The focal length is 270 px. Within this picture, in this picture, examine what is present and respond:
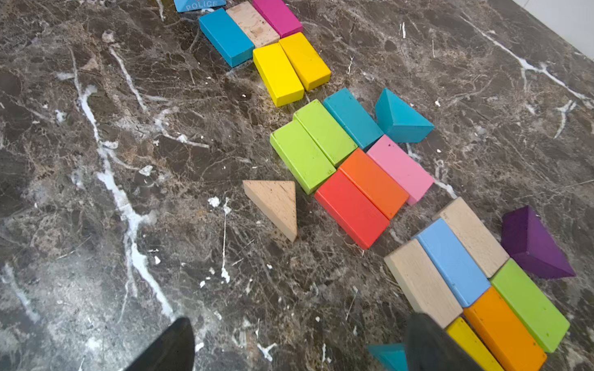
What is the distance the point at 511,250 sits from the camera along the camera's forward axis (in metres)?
0.233

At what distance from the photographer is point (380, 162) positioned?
0.246m

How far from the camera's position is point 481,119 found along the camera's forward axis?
29.6cm

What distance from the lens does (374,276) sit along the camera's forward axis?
0.742 feet

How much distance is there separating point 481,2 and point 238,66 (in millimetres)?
351

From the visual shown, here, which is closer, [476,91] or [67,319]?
[67,319]

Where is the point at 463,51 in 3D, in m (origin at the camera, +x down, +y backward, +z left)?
(-0.155, -0.330, -0.207)

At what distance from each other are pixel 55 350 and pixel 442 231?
29.1 centimetres

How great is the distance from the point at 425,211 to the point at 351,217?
0.078 meters

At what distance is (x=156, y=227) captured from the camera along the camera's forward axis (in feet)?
0.724

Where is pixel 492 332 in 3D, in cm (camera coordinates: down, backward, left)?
(10.2, -20.7, -14.6)

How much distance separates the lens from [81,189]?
224 mm

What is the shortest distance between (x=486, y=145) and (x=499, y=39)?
0.165m

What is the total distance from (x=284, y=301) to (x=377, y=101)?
197mm

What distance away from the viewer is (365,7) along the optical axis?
13.27 inches

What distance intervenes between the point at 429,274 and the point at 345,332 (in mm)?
78

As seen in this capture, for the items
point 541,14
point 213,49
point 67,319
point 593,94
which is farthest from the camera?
point 541,14

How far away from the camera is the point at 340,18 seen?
12.79 inches

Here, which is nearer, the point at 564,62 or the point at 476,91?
the point at 476,91

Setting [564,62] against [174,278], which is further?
[564,62]

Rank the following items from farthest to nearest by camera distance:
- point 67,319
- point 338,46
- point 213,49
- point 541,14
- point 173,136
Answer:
1. point 541,14
2. point 338,46
3. point 213,49
4. point 173,136
5. point 67,319

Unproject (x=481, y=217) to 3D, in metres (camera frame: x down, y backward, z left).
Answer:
(0.027, -0.255, -0.172)

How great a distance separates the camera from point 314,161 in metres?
0.239
